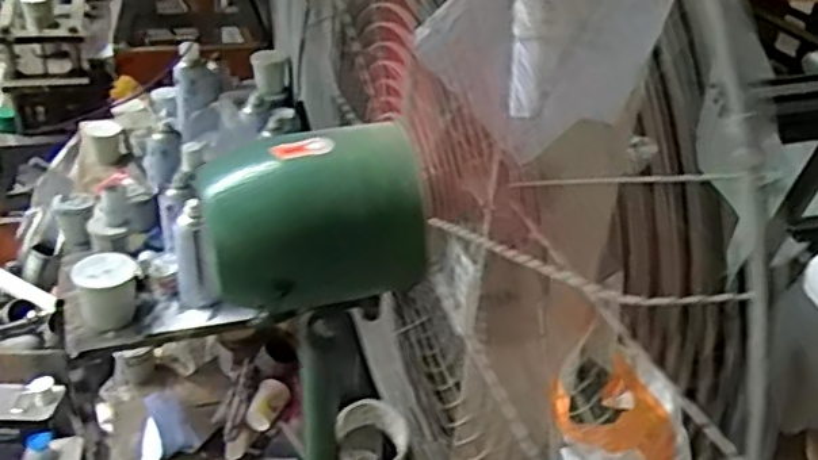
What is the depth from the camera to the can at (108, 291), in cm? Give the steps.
Opposite edges: (105, 252), (105, 331)
Physical size across the view ≈ 12.6 cm
Size in pixels = 331 − 252 = 79 px
Focal length ≈ 780 px
Distance = focal length × physical size / size in pixels = 780 × 12.6 / 79 = 124.4 cm
